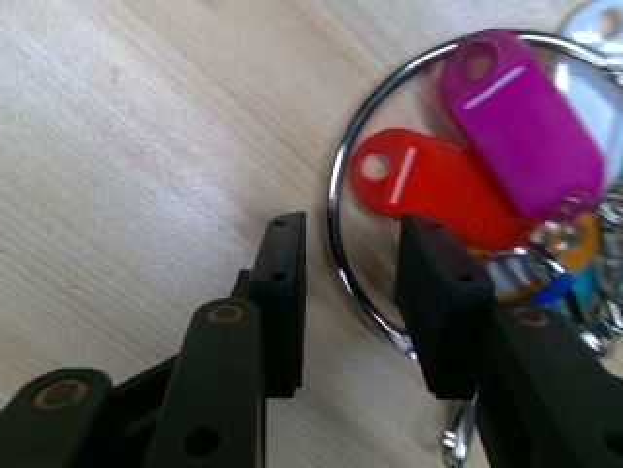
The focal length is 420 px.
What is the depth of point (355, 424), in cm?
13.1
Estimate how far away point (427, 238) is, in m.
0.084
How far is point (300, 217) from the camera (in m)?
0.106
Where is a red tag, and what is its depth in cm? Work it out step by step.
Location: (417, 176)
Opposite edges: (355, 158), (519, 215)
Size in pixels = √((519 - 355)² + (215 - 158)²) = 174 px
Physical size ≈ 4.4 cm
Distance = focal length · physical size / size in pixels = 420 · 4.4 / 174 = 10.6 cm
